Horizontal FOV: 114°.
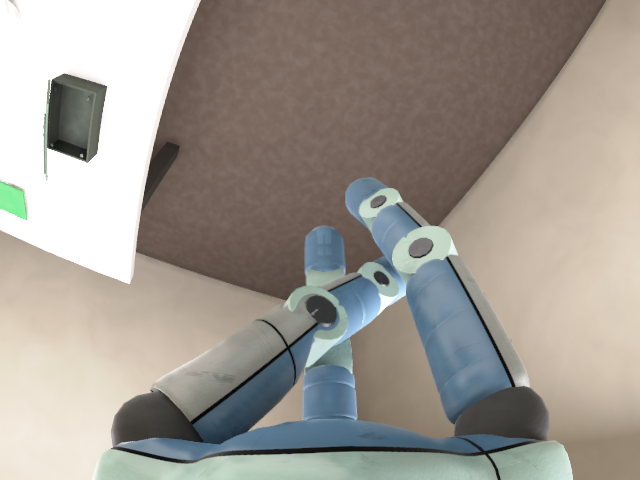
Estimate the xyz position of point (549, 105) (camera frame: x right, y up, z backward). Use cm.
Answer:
(114.7, 67.2, -121.9)

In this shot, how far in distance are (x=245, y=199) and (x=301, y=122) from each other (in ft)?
1.665

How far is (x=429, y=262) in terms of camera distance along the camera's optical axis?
78 millimetres

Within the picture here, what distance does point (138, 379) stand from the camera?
51.53 inches

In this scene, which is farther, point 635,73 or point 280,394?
point 635,73

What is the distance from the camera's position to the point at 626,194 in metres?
0.791

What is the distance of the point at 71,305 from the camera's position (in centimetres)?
134.8

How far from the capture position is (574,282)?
3.066ft

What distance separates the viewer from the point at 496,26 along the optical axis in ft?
3.484

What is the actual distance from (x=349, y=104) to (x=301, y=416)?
1625mm

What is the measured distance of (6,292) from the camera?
113.3 centimetres

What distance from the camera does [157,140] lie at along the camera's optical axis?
1.364 meters

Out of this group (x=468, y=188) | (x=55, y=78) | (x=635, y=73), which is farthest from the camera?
(x=468, y=188)

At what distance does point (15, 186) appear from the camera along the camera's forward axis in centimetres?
64.9

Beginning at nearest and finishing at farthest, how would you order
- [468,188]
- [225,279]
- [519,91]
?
[519,91], [468,188], [225,279]

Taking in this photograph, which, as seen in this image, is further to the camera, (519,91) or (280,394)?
(519,91)

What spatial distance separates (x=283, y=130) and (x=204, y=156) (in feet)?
1.335

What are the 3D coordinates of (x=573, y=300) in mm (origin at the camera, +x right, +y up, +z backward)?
(940, -224, -916)

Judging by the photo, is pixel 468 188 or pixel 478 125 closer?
pixel 478 125

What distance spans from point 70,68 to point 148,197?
0.683 metres

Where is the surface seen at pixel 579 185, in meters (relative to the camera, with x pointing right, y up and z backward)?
(1.067, 0.224, -1.006)

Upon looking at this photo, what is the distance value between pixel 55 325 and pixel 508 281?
7.256 feet

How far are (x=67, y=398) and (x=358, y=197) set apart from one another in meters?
1.670
